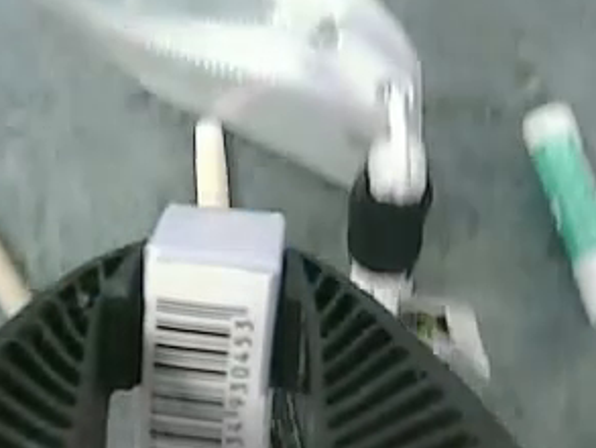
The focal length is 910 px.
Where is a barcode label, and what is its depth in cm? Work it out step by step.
Location: (194, 345)
Endpoints: (151, 402), (238, 409)
Apparent span = √((238 − 151)² + (409 − 402)²) = 87 px
Physical span ≈ 1.2 cm
Distance = focal length × physical span / apparent span = 910 × 1.2 / 87 = 12.6 cm
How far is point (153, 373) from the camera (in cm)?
12.1
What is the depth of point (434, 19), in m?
0.406
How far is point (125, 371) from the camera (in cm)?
11.8
